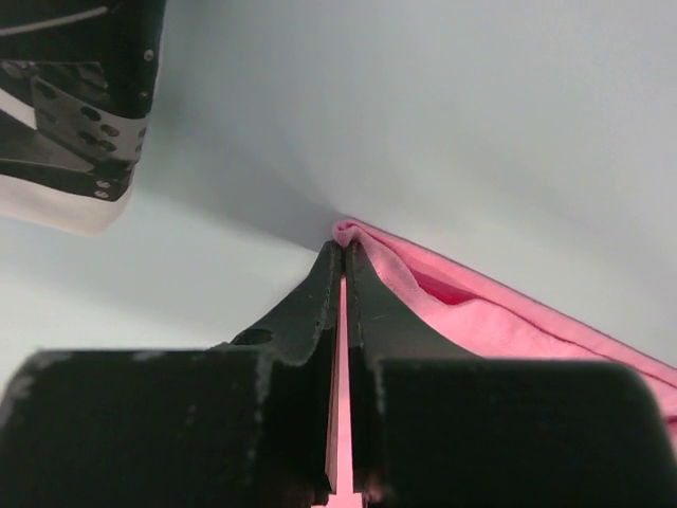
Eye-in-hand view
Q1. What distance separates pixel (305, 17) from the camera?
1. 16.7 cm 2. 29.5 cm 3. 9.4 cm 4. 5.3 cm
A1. 3

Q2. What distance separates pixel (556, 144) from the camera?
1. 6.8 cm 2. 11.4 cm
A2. 2

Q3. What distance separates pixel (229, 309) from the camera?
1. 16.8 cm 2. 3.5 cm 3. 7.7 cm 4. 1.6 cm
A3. 1

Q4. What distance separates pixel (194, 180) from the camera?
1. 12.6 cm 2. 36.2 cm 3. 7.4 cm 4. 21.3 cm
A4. 1

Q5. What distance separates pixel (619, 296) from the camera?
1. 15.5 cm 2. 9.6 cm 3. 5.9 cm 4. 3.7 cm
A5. 1

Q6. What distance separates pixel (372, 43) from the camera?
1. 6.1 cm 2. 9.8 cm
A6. 2

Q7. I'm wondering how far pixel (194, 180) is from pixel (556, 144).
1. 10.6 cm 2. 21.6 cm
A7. 1

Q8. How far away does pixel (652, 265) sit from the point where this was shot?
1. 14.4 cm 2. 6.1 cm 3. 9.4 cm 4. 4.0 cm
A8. 1

